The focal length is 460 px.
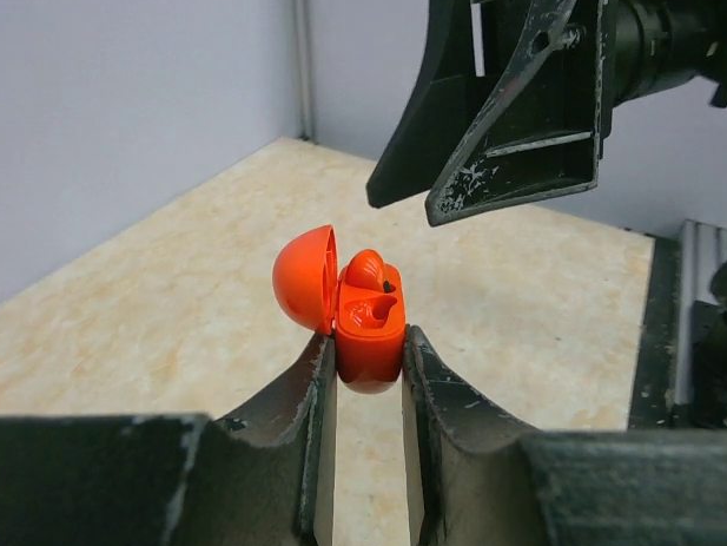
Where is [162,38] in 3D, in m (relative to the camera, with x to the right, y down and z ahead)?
(-0.281, -0.327, 0.643)

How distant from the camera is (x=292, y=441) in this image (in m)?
0.063

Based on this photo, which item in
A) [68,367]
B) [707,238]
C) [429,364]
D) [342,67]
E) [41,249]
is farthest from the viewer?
[342,67]

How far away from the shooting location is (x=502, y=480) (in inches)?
1.71

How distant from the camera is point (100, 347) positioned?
0.518 m

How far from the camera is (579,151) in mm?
200

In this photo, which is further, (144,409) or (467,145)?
(144,409)

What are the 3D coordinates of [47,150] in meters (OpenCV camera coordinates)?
(-0.386, -0.150, 0.565)

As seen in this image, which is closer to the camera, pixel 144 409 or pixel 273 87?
pixel 144 409

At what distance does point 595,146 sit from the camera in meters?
0.194

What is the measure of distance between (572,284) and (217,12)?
2.165ft

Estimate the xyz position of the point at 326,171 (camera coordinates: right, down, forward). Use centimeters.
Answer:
(-6.6, -18.3, 83.7)

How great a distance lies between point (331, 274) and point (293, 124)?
0.900 meters

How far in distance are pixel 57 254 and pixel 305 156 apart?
0.446 metres

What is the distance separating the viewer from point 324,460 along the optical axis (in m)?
0.100

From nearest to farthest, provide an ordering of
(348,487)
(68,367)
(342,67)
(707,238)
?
1. (348,487)
2. (68,367)
3. (707,238)
4. (342,67)

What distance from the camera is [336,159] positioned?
87.5 centimetres

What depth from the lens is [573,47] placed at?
0.186 m

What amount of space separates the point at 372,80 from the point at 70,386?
69.4cm

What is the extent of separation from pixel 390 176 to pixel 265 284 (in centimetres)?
40.2

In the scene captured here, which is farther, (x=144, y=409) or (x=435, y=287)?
(x=435, y=287)

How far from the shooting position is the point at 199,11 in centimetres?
68.0

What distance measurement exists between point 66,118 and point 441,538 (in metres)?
0.666
